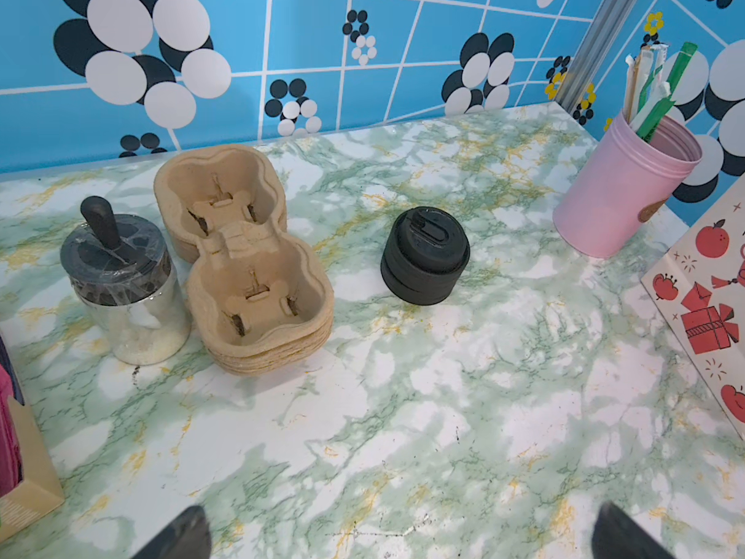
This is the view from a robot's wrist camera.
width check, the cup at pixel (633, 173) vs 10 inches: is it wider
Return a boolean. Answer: False
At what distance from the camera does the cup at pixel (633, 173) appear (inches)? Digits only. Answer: 19.0
